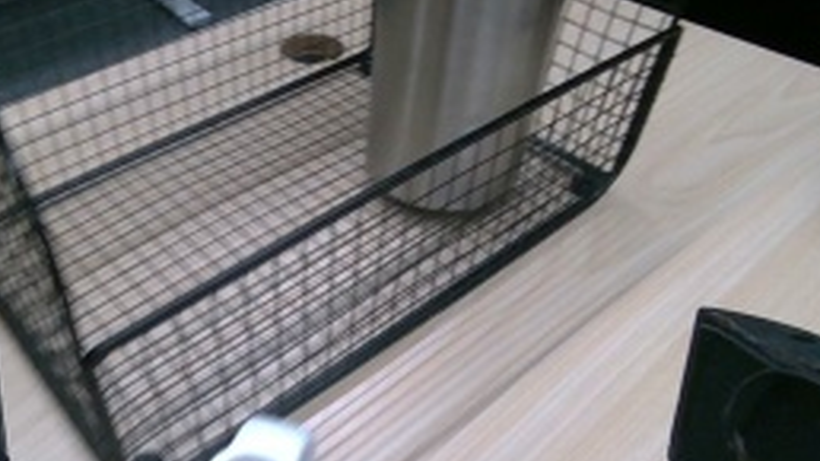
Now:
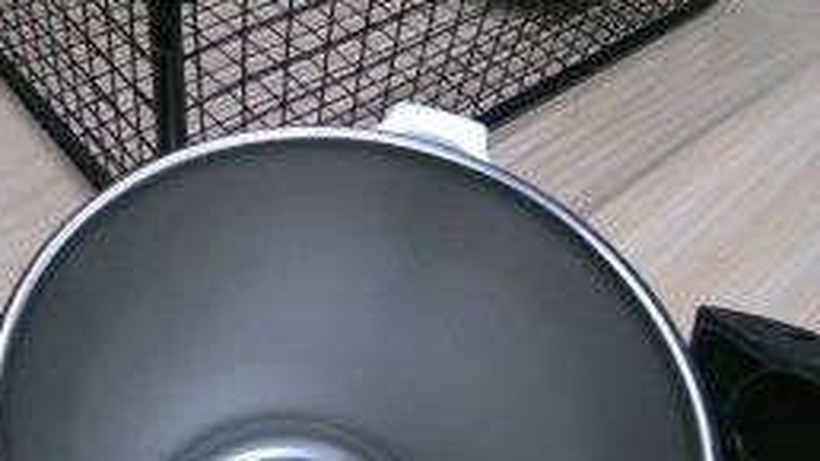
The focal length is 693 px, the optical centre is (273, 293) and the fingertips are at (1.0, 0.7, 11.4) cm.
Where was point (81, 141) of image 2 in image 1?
[62, 379]
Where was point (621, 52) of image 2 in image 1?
[510, 259]
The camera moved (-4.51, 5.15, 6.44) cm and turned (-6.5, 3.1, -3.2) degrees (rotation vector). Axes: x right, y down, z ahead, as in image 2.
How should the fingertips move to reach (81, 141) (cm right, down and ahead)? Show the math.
In image 1: (62, 379)
Lens distortion: small
With the camera's turn undone = (62, 379) rotated by (6.5, -3.1, 3.2) degrees = (20, 288)
Parallax in y = 288 - 141 = 147 px
Pixels from centre = 288 - 293 = -5 px
Depth = (focal length * move down - pixels from centre * move ahead) / parallax = (693 * 5.15 - (-5) * 6.44) / 147 = (3568.95 - (-32.2)) / 147 = 3601.15 / 147 = 24.5 cm
Right of the camera = (x - centre x) * depth / focal length = (81 - 273) * 24.5 / 693 = -6.8 cm
Down from the camera = (y - centre y) * depth / focal length = (141 - 293) * 24.5 / 693 = -5.4 cm
From the fingertips = (right, down, depth) - fingertips = (-6.8, -5.4, 24.5) - (1.0, 0.7, 11.4) = (-7.8, -6.1, 13.1) cm
Between the fingers? no
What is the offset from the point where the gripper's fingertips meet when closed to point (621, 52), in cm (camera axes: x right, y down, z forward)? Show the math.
In image 1: (510, 259)
Lens distortion: small
With the camera's turn undone = (510, 259) rotated by (6.5, -3.1, 3.2) degrees = (475, 193)
Parallax in x = 475 - 621 = -146 px
Pixels from centre = 475 - 273 = 202 px
Depth = (focal length * move right - pixels from centre * move ahead) / parallax = (693 * (-4.51) - 202 * 6.44) / (-146) = (-3125.43 - 1300.88) / (-146) = -4426.31 / (-146) = 30.3 cm
Right of the camera ≈ 15.4 cm
Down from the camera ≈ -10.6 cm
From the fingertips = (right, down, depth) - fingertips = (15.4, -10.6, 30.3) - (1.0, 0.7, 11.4) = (14.4, -11.3, 18.9) cm
Between the fingers? no
